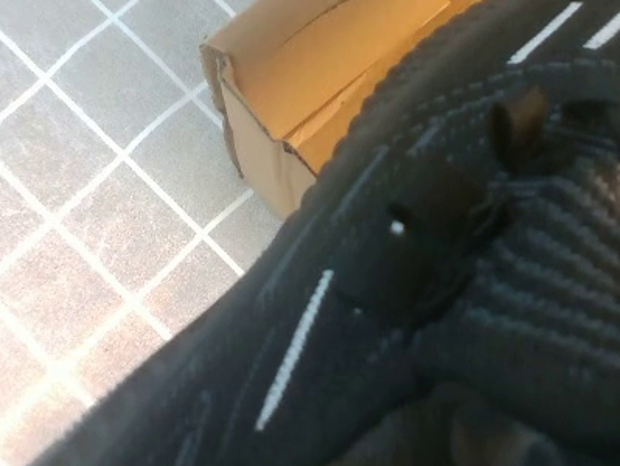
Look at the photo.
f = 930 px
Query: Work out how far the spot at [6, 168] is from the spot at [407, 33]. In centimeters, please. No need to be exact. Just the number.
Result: 18
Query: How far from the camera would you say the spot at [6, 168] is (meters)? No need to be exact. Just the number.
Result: 0.40
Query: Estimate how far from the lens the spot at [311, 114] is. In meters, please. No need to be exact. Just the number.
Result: 0.39
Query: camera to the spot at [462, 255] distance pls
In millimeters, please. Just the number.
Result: 101
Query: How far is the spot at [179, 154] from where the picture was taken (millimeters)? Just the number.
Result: 399
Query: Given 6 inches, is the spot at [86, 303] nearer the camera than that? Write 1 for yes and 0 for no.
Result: 0
